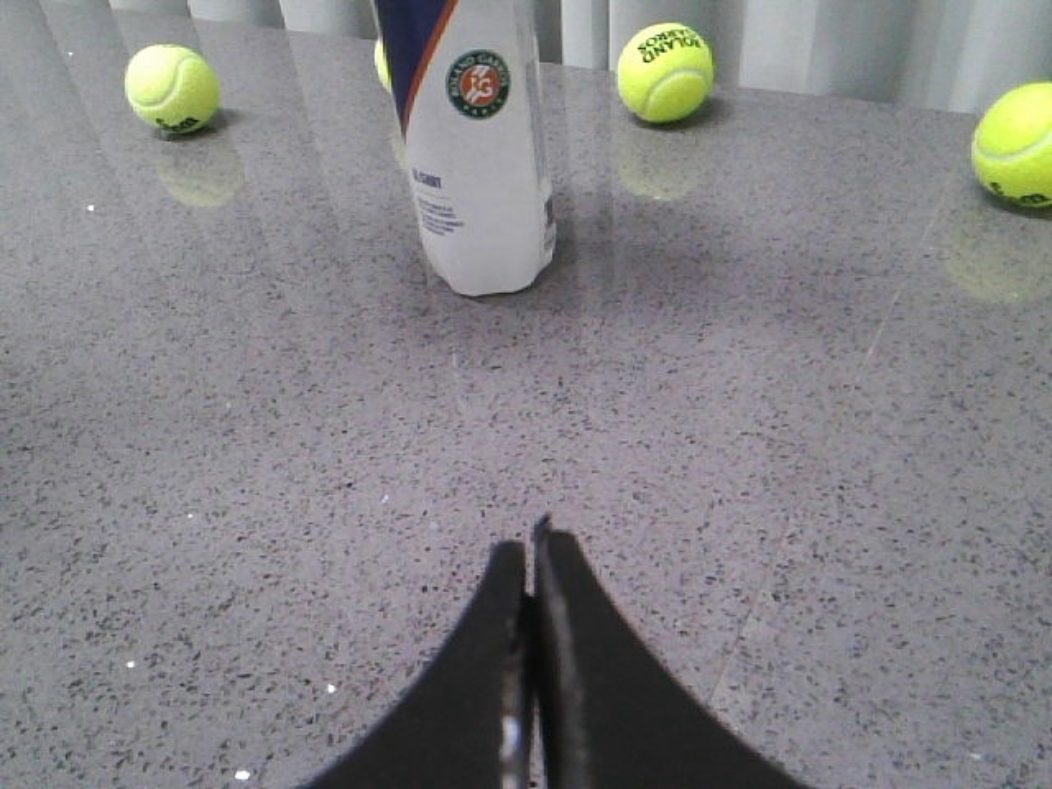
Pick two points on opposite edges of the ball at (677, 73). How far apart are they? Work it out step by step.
Actual size ~ 6.8 cm
Edges: (617, 73), (714, 73)
Size in pixels = 714 - 617 = 97 px
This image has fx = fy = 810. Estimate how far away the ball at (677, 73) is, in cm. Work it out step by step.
Depth = focal length * actual size / size in pixels = 810 * 6.8 / 97 = 56.8 cm
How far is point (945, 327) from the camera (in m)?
0.388
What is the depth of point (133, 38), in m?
0.887
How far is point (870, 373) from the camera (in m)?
0.365
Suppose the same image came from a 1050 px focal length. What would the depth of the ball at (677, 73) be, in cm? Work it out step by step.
Depth = focal length * actual size / size in pixels = 1050 * 6.8 / 97 = 73.6 cm
